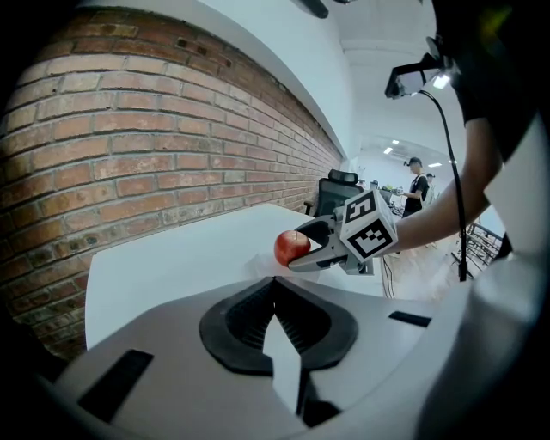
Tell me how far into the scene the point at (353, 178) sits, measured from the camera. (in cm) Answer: The point at (353, 178) sits about 127.6 cm away.
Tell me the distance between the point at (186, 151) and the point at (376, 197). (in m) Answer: 0.477 m
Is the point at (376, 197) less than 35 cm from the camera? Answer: Yes.
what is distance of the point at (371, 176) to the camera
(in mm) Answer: 3360 mm or so.
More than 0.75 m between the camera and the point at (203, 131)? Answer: No.
